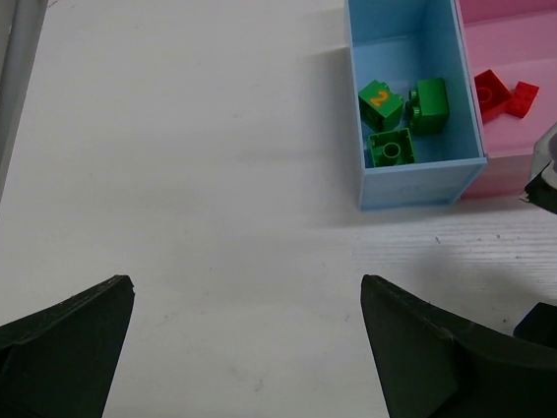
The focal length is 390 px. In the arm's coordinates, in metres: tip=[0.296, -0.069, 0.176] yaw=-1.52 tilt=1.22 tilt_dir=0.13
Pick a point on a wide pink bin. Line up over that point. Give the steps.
Wide pink bin: pixel (541, 49)
Where the gripper would land: (292, 327)
Gap right in the image ~ 0.216 m
Gap up in the image ~ 0.219 m
Image right, in the arm's axes = (cos(yaw), sin(yaw)) = (cos(-1.52), sin(-1.52)) = (0.051, -0.999)
Image up, in the arm's axes = (-sin(yaw), cos(yaw)) = (0.999, 0.051)
Move = gap right * image right + gap up * image up = 0.216 * (0.051, -0.999) + 0.219 * (0.999, 0.051) = (0.230, -0.205) m
Goal = tip + move = (0.296, -0.069) + (0.230, -0.205) = (0.526, -0.274) m
Length of the move = sqrt(0.230**2 + (-0.205)**2) = 0.308 m
Lined up to begin with (within 0.02 m)? 0.308 >= 0.02, so no
